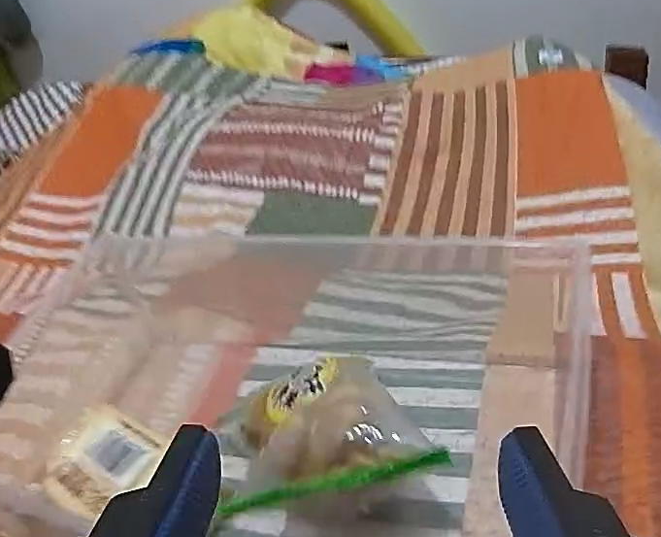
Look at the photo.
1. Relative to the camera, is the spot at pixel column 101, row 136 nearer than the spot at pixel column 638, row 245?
no
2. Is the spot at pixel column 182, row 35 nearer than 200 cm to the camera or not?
yes
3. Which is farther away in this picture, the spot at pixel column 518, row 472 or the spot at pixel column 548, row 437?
the spot at pixel column 548, row 437
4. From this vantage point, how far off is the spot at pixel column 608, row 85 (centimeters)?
54.5 cm
